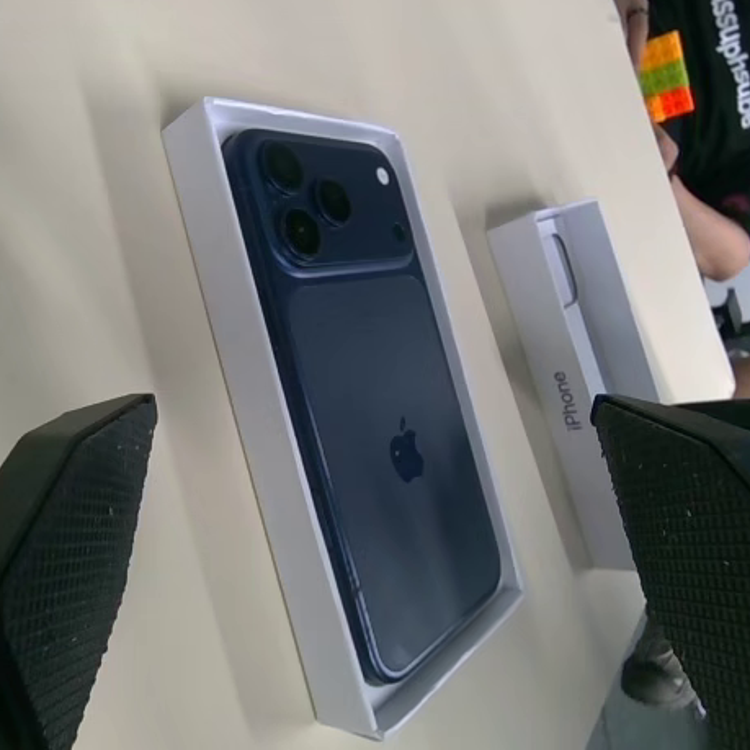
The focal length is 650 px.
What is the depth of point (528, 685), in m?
0.249
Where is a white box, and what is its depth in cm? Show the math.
Pixel: (221, 267)
Endpoints: (273, 108), (431, 695)
Size in the image = √((431 - 273)² + (695 - 108)²) = 608 px
Real size ≈ 17.2 cm
Distance from the camera = focal length × real size / size in the image = 650 × 17.2 / 608 = 18.4 cm
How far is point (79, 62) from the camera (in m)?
0.155
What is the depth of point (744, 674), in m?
0.067
